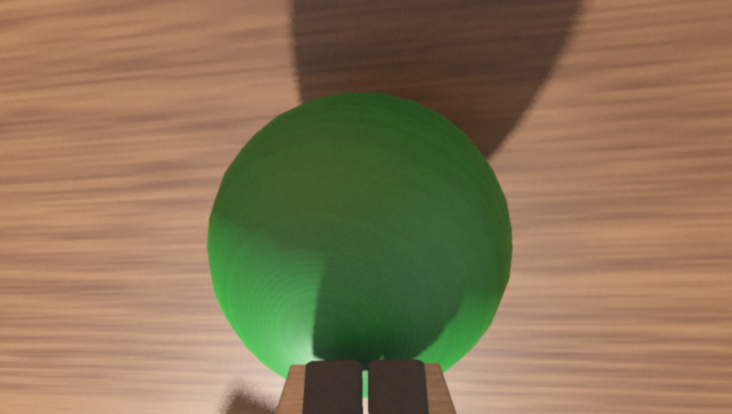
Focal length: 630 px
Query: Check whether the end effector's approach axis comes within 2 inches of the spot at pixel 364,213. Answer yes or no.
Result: yes
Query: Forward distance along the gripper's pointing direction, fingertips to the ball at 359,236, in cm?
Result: Something like 1.6 centimetres.
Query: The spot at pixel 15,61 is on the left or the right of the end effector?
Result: Confirmed: left.
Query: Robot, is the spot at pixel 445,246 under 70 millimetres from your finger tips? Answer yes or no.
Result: yes
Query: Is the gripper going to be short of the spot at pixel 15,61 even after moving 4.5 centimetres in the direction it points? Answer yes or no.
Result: yes
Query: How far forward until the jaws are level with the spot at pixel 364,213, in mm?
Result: 19 millimetres forward.
